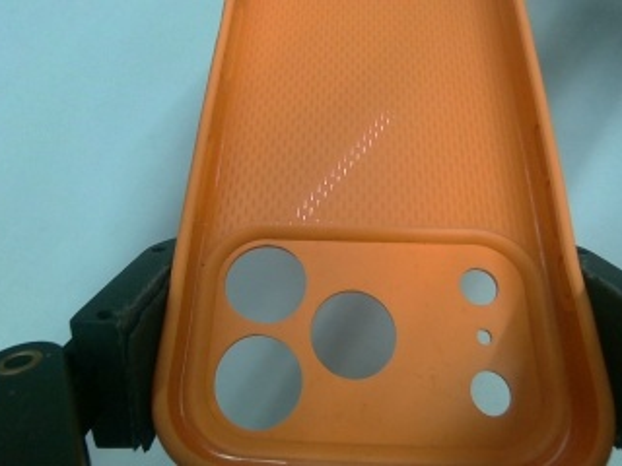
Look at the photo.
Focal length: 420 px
Estimate how far from the lens pixel x=205, y=364 is. (in inches)
The depth is 3.1 inches.

quick q: pixel x=245, y=402 farther from cam than pixel x=164, y=292? True or false?
True

Identify whichever of pixel x=222, y=377 and pixel x=331, y=119 lies farther from the camera.
It's pixel x=222, y=377.

Less than 13 inches between the lens and pixel x=479, y=298? True or false?
True

What's the range from the camera to pixel x=22, y=160 in inches?
7.5 inches from the camera.

